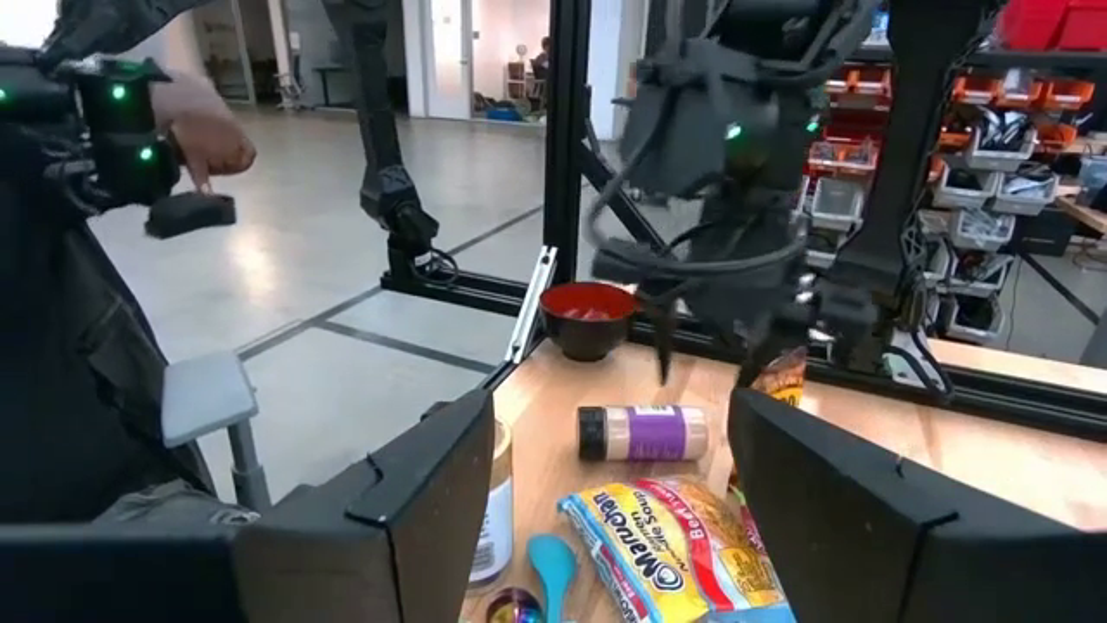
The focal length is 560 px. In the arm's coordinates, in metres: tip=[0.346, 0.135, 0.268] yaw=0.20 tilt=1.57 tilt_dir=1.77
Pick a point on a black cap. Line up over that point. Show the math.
Black cap: at (592, 433)
Spot straight below the gripper: below the image
Error right in the image ≈ 0.023 m
Error up in the image ≈ 0.314 m
Image right, in the arm's axes = (cos(yaw), sin(yaw)) = (cos(0.20), sin(0.20)) = (0.980, 0.199)
Image up, in the arm's axes = (-sin(yaw), cos(yaw)) = (-0.199, 0.980)
Move = error right × image right + error up × image up = 0.023 × (0.980, 0.199) + 0.314 × (-0.199, 0.980) = (-0.040, 0.312) m
New position = tip + move = (0.346, 0.135) + (-0.040, 0.312) = (0.306, 0.447) m
Length of the move = √((-0.040)² + 0.312²) = 0.315 m
Lined up before moving (within 0.02 m)? 0.315 ≥ 0.02, so no
